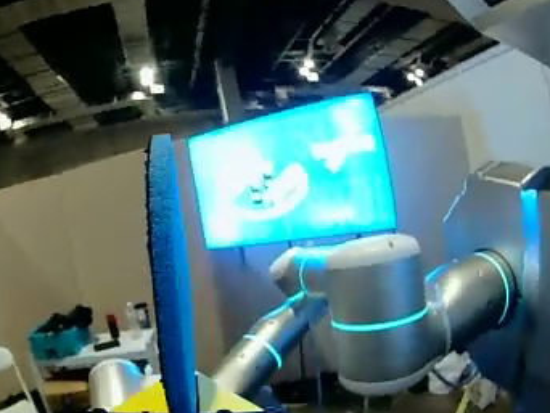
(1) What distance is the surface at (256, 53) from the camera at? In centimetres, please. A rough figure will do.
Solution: 585 centimetres
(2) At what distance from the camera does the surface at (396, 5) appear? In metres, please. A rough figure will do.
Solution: 4.84 metres
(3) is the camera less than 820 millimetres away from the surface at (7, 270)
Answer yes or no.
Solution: no
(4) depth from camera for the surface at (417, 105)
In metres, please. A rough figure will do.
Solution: 2.89 metres
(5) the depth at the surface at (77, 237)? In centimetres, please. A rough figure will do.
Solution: 215 centimetres
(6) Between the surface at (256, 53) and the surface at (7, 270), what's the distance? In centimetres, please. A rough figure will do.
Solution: 537 centimetres
